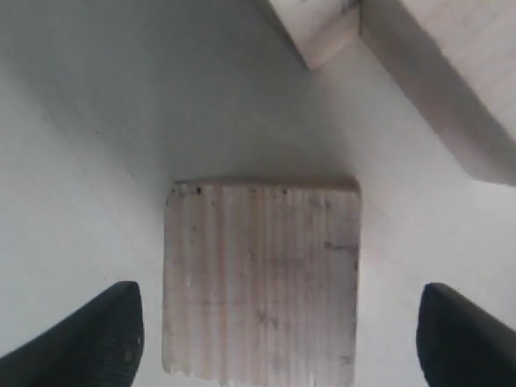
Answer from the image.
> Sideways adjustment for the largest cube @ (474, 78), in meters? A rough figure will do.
Right by 0.04 m.
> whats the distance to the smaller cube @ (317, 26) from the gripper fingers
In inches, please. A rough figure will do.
3 in.
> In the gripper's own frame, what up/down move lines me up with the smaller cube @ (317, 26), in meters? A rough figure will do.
Up by 0.07 m.
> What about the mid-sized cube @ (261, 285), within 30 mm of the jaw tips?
Yes.
